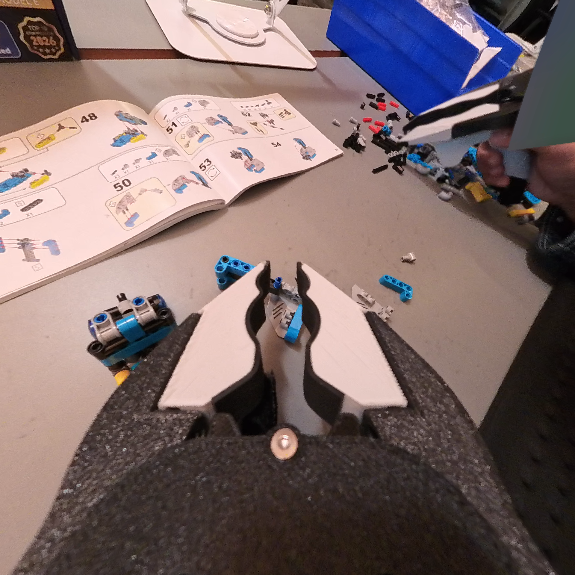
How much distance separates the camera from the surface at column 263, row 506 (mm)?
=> approx. 43 millimetres
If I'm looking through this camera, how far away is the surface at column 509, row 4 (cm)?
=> approx. 237.7 centimetres
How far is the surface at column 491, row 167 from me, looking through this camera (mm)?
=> approx. 299 millimetres
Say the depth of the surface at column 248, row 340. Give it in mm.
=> approx. 82 millimetres
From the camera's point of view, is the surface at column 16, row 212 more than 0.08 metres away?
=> yes
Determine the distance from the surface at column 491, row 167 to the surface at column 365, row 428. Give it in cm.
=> approx. 38.0 centimetres
